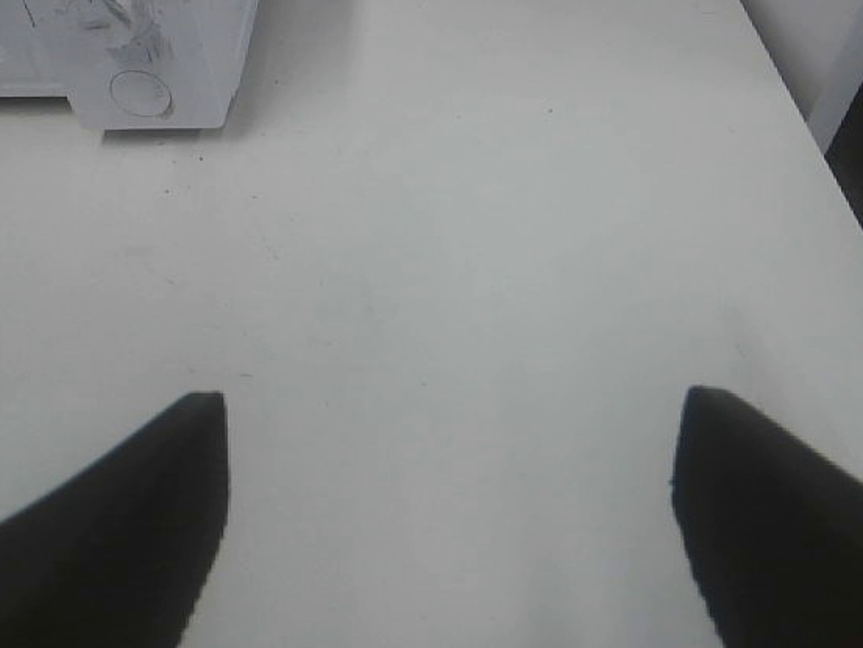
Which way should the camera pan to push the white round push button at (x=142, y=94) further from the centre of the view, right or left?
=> right
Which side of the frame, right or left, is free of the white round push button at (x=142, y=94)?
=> right
